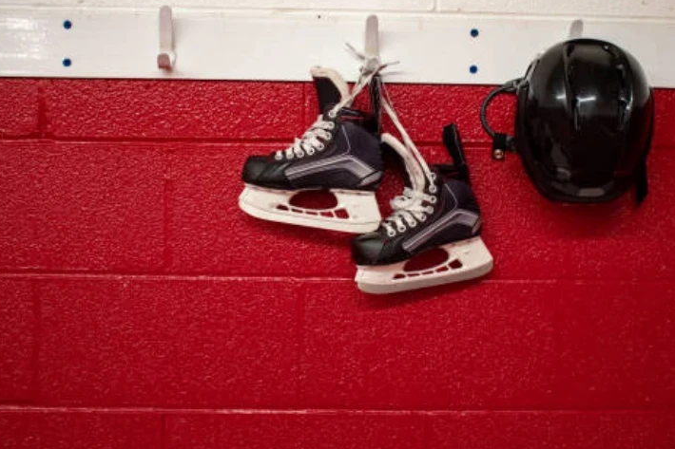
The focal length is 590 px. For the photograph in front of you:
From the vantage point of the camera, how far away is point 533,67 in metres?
1.14

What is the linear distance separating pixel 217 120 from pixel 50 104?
0.34m

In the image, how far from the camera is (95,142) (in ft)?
4.09

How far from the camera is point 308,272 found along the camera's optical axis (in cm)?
123

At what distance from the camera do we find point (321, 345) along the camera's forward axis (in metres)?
1.23

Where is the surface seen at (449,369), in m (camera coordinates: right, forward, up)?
(0.23, 1.23, -0.30)

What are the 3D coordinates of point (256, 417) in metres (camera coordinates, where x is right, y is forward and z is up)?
(-0.17, 1.24, -0.40)

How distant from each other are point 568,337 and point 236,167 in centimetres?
78

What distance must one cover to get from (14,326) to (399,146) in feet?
2.85

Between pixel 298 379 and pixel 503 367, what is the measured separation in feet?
1.40

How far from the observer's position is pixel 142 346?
1250 mm

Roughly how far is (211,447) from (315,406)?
227 millimetres

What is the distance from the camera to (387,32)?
1.20 m

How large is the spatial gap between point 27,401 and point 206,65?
2.56 feet

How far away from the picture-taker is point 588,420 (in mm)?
1222

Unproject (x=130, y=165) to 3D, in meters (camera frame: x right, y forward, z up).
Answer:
(-0.43, 1.25, 0.12)

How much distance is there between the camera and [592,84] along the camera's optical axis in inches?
42.2

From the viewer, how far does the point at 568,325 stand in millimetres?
1221
